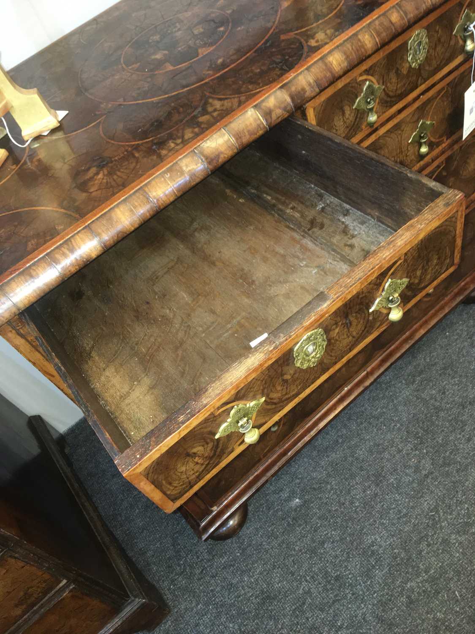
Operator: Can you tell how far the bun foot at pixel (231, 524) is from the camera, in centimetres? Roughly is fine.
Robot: 99
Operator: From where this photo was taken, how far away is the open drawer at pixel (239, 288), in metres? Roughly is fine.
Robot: 0.99
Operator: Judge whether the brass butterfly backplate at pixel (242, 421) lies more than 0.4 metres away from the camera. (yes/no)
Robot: yes
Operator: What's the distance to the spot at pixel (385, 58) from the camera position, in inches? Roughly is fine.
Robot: 37
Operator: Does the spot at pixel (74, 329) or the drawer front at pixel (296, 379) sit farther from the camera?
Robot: spot at pixel (74, 329)
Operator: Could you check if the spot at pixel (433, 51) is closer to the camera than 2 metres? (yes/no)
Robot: yes
